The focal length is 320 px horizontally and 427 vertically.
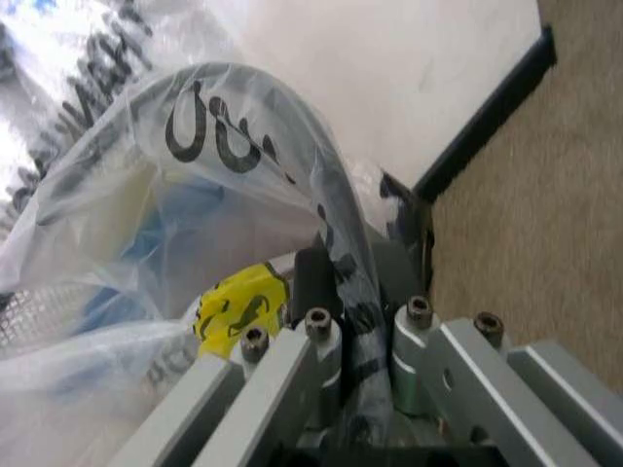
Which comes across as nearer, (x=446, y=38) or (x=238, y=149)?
(x=238, y=149)

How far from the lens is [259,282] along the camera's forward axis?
13.7cm

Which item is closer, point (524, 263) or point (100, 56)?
point (100, 56)

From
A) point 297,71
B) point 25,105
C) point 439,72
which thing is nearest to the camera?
point 25,105

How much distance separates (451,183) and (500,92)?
12.5cm

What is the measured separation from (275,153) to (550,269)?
1.394 feet

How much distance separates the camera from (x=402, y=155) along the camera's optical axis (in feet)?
1.59

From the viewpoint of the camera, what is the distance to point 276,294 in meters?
0.14

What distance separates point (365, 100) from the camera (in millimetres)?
428

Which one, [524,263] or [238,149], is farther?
[524,263]

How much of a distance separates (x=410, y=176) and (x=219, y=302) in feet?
1.43

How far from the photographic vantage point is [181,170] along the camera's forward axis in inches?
5.79

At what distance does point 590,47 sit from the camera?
0.47 metres

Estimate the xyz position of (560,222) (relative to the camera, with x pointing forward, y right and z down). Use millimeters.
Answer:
(411, 329, -13)

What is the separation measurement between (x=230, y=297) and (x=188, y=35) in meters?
0.27

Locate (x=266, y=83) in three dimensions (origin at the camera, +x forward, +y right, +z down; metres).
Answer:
(0.125, -0.017, -0.045)

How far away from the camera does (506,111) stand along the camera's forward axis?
50.6 centimetres

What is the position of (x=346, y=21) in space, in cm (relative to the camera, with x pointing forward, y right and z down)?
(37.8, 4.5, -19.2)

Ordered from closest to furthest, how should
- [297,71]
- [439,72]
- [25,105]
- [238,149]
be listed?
[238,149] → [25,105] → [297,71] → [439,72]

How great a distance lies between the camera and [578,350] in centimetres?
35.2

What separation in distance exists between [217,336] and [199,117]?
72 millimetres

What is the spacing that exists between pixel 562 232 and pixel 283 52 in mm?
392

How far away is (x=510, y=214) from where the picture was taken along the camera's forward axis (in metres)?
0.46
